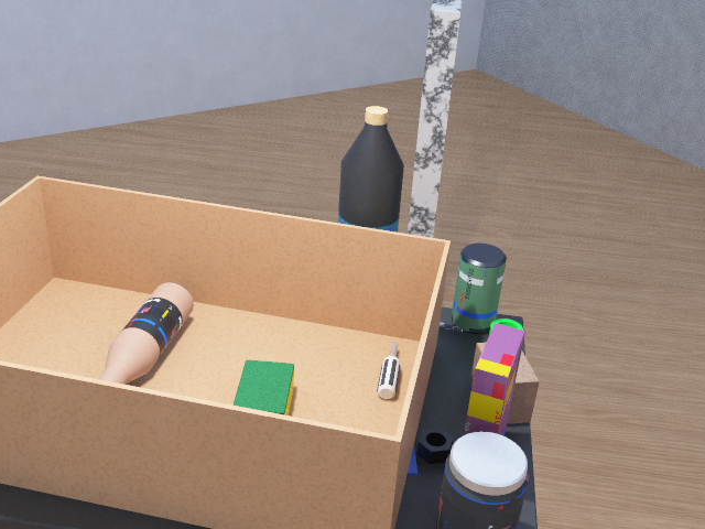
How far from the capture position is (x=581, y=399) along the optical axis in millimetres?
2446

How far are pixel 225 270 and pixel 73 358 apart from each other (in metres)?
0.24

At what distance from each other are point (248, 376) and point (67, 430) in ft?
0.80

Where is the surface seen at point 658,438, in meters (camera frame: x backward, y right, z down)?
(-2.316, 0.877, 0.497)

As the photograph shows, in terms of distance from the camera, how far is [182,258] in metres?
1.19

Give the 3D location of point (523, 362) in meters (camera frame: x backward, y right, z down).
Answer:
(-1.038, 0.219, 0.125)

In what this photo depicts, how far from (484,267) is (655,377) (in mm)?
1657

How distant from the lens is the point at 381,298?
115.0 cm

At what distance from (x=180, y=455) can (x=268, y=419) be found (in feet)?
0.38

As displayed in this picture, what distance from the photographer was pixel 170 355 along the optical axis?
111.2 centimetres

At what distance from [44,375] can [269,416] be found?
0.23 metres

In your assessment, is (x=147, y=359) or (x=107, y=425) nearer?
(x=107, y=425)

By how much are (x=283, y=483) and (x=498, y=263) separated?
48.6 cm

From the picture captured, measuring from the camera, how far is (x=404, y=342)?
116.8cm

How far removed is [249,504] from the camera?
0.83 meters

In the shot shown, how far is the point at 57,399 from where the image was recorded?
82.1cm

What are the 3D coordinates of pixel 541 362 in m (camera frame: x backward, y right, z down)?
(-2.597, 0.605, 0.312)

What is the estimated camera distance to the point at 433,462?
3.173 ft

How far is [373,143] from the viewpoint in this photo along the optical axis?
3.598ft
